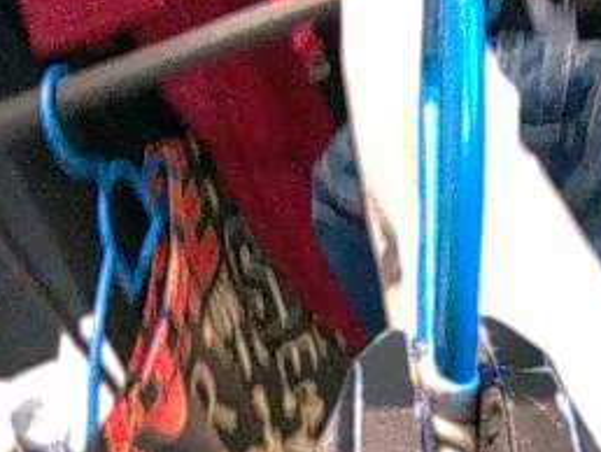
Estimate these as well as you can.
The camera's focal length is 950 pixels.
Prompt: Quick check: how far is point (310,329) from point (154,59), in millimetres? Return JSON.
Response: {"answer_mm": 272}

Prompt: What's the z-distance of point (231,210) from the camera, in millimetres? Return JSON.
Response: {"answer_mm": 639}

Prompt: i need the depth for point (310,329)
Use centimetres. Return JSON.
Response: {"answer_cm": 69.0}

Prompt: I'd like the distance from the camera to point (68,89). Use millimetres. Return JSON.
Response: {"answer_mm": 474}

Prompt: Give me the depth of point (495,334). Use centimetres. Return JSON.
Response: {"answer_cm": 9.3}

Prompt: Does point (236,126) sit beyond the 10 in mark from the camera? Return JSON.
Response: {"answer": true}

